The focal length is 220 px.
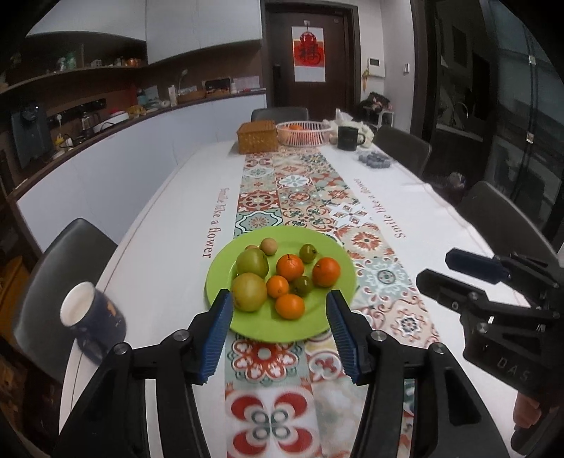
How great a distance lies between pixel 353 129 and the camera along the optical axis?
2.564 ft

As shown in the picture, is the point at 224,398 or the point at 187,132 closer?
the point at 224,398

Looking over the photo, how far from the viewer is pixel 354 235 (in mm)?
400

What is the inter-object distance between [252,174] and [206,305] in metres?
0.462

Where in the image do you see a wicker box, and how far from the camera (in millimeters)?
[256, 136], 780 millimeters

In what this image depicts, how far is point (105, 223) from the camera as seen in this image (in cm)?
85.6

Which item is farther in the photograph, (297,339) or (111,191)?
(111,191)

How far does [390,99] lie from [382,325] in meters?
2.293

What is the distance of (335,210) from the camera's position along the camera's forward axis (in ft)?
1.542

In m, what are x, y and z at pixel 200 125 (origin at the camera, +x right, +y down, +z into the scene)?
(-0.698, -1.008, 1.632)

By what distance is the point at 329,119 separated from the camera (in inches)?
83.27

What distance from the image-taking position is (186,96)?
1.508 meters

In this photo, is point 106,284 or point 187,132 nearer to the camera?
point 106,284

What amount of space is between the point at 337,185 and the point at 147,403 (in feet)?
2.022

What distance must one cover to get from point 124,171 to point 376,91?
2.382m

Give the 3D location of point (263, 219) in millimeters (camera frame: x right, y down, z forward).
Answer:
(-35, -42, 455)

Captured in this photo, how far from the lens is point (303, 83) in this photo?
6.041 feet

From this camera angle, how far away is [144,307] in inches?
11.43
